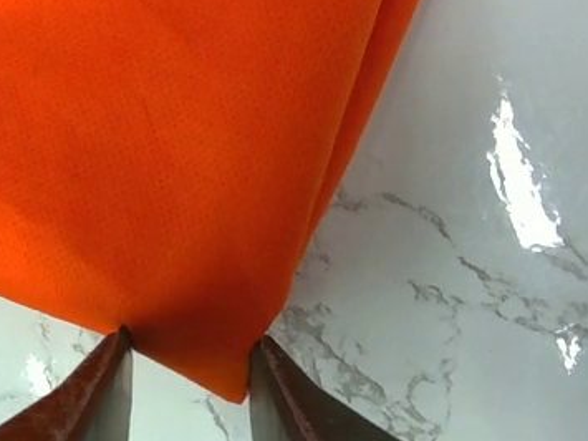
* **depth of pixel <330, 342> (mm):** 157
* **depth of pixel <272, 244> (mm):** 143
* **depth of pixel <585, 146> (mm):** 141
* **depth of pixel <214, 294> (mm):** 146
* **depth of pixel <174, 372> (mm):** 157
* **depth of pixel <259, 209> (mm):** 141
